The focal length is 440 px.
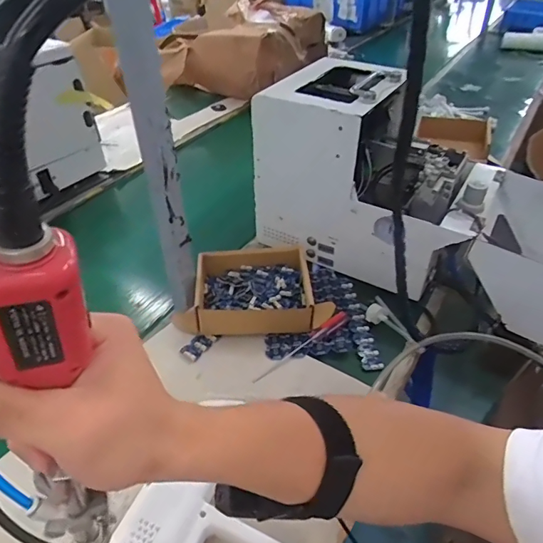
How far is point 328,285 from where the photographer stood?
2.337ft

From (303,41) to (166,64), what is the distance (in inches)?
16.09

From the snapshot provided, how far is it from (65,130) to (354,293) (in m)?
0.698

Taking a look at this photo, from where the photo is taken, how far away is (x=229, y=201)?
5.102 ft

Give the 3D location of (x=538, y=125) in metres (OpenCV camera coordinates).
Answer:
(1.311, -0.716, 2.176)

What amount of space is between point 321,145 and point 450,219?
0.673 ft

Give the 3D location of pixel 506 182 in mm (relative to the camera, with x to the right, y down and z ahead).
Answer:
(373, -142, 705)

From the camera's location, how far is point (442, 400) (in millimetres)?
1397

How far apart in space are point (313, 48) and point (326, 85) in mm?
788

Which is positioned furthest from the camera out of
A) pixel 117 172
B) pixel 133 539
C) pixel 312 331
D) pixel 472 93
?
pixel 472 93

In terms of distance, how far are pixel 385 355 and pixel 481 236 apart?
20.3 centimetres

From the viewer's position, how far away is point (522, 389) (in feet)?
2.765

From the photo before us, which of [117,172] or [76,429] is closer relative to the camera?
[76,429]

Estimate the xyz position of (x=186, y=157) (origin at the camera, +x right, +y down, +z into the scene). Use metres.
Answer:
(-0.283, -0.379, 1.470)

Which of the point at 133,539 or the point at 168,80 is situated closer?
the point at 133,539

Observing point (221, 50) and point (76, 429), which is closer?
point (76, 429)

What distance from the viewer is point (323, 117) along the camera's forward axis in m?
0.589

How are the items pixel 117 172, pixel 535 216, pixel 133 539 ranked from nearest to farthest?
pixel 133 539 < pixel 535 216 < pixel 117 172

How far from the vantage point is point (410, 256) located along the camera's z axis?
645mm

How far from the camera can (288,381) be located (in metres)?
0.587

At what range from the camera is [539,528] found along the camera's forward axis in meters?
0.272

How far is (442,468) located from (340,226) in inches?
16.94

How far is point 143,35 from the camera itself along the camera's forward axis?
1.422ft
